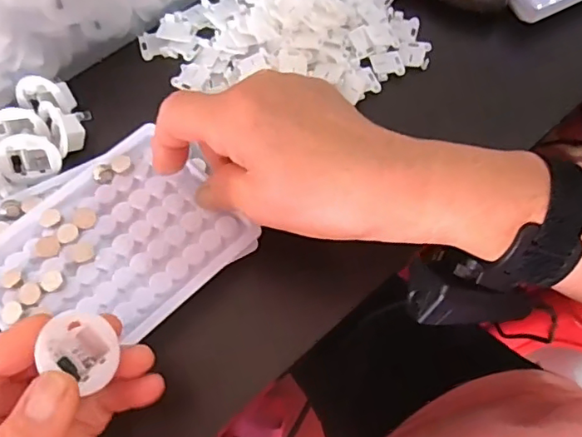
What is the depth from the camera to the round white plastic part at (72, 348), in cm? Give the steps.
Edge pixels: (34, 354), (120, 354)
Real size parallel to the image plane ≈ 3.5 cm
Size in pixels = 120 - 34 = 86 px
Focal length ≈ 550 px
Distance from the camera = focal length · real size / size in pixels = 550 · 3.5 / 86 = 22.4 cm
